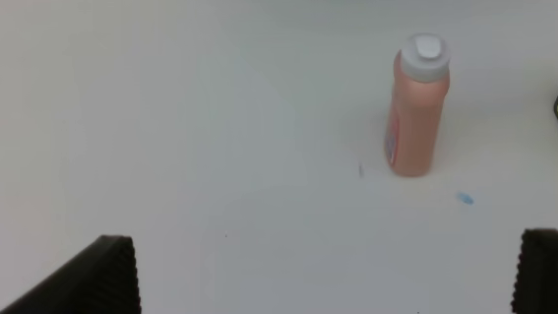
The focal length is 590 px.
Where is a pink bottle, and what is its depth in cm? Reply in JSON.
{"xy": [422, 63], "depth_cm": 34.2}
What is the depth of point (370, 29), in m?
0.523
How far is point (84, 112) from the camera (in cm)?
47.4
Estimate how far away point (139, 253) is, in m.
0.392
